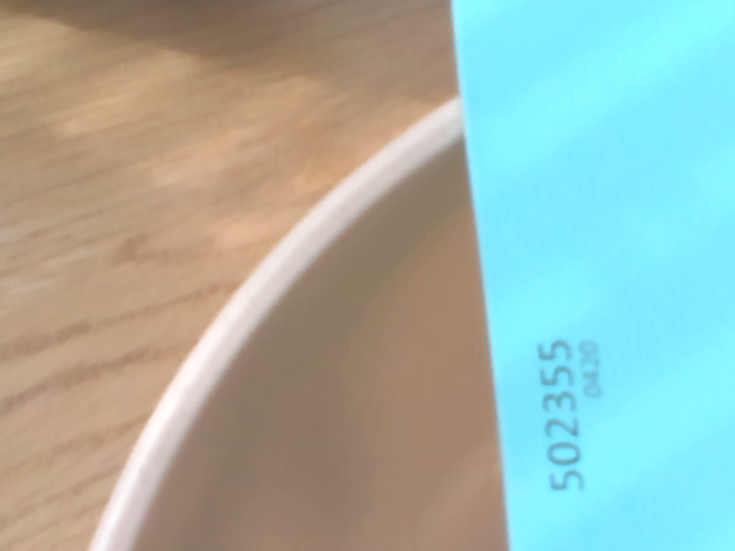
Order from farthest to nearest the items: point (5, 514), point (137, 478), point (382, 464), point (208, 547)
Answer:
1. point (5, 514)
2. point (382, 464)
3. point (208, 547)
4. point (137, 478)

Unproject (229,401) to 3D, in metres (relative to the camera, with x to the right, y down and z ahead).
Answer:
(-0.015, 0.013, 0.134)

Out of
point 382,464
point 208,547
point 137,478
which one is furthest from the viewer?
point 382,464

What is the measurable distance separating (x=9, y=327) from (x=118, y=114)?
0.137ft

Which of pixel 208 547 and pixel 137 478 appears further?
pixel 208 547

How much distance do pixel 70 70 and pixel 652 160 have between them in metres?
0.126

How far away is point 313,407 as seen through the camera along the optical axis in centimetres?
15.6

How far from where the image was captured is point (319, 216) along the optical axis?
130mm

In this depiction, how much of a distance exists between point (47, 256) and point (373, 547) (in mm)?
77

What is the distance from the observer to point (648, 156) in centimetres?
12.9

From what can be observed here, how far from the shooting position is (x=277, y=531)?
0.538 feet

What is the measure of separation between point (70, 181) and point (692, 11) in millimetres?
122

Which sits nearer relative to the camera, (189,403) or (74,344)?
(189,403)

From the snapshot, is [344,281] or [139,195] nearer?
[344,281]

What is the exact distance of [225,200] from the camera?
0.221m

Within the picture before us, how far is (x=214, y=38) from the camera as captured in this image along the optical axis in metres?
0.225

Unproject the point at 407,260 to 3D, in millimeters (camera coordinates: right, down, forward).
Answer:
(5, -2, 149)

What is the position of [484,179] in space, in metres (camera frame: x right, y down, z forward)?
(0.012, -0.010, 0.129)

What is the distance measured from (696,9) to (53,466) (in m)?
0.131

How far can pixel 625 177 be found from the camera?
0.422 feet

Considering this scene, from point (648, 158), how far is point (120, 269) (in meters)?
0.114

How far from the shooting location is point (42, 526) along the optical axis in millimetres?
210

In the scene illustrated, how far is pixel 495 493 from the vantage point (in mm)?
197
